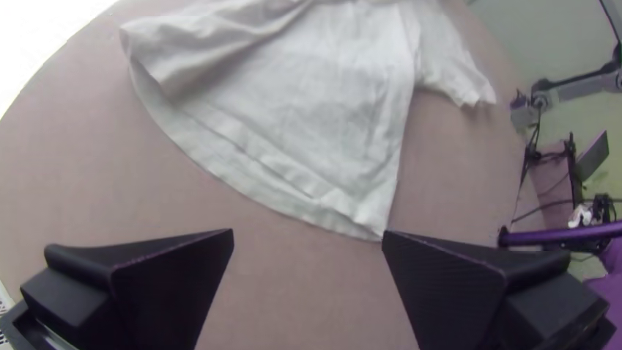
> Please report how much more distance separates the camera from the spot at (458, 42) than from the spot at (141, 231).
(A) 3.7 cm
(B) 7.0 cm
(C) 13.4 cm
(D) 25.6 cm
D
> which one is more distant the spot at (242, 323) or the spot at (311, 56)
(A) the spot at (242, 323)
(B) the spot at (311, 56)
B
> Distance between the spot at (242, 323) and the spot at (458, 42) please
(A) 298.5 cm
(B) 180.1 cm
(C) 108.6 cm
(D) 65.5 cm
D
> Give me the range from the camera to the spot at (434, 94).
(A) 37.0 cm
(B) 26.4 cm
A
